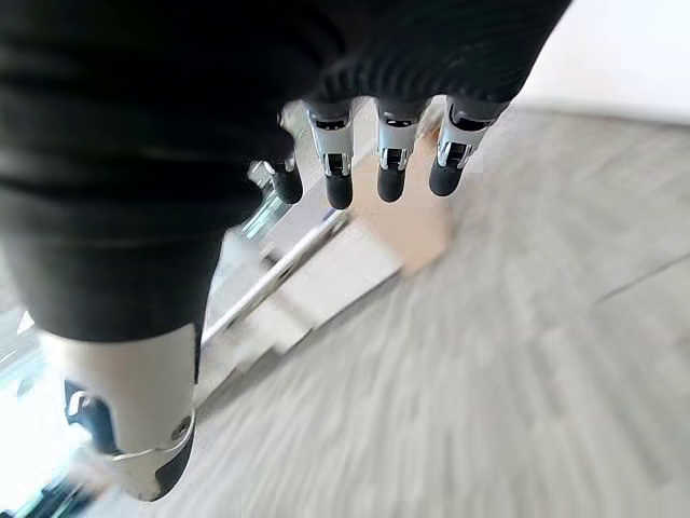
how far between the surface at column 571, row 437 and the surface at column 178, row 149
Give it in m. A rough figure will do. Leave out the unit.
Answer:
1.00
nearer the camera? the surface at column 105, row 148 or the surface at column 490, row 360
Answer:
surface at column 105, row 148
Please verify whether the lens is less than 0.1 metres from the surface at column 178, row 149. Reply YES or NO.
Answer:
YES
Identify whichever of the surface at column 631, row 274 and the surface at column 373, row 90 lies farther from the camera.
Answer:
surface at column 631, row 274
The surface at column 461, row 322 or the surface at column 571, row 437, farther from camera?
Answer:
surface at column 461, row 322
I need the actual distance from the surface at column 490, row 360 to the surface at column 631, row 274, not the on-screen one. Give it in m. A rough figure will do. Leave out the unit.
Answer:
0.48
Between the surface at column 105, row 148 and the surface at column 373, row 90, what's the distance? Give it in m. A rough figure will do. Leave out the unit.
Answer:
0.05
